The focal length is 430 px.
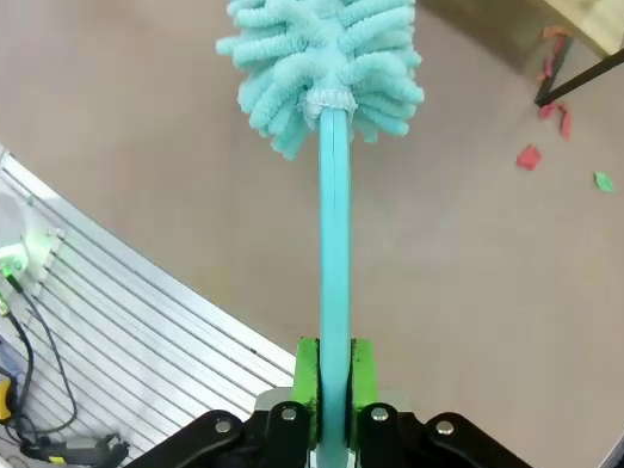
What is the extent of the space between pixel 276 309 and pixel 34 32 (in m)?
0.496

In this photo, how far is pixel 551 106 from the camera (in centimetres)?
44.2

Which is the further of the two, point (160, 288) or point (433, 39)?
point (160, 288)

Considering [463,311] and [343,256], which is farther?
[463,311]

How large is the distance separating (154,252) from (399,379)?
313 mm

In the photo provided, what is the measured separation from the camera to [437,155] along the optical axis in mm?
452

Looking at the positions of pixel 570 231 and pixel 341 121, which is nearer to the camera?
pixel 341 121

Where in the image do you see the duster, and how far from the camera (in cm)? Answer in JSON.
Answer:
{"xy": [325, 38], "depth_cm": 12.6}

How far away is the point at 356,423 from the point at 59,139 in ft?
1.677

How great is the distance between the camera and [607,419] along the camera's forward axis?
0.460 metres

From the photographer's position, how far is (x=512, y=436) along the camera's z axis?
18.29 inches

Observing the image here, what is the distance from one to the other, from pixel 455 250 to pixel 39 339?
0.663 m

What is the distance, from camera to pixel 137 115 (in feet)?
1.509

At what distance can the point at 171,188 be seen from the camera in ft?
1.518

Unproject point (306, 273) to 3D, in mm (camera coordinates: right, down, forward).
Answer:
(-6, 43, 463)

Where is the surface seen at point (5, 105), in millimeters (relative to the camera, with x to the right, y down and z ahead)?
(-418, -177, 465)

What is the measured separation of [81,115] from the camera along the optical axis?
46.2cm

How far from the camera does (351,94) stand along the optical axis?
0.127 m
